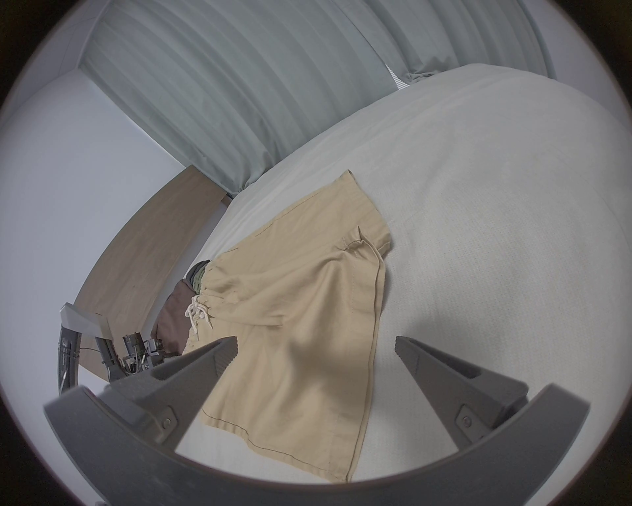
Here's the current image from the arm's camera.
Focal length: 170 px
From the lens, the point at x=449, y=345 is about 3.5 inches away.
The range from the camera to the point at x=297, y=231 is 11.8 inches.
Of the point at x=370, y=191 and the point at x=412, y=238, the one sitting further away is the point at x=370, y=191.
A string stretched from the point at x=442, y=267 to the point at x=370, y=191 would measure 6.5 inches.
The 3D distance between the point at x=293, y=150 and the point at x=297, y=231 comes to 39.5 inches.
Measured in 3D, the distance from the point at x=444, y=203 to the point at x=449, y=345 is 5.5 inches.
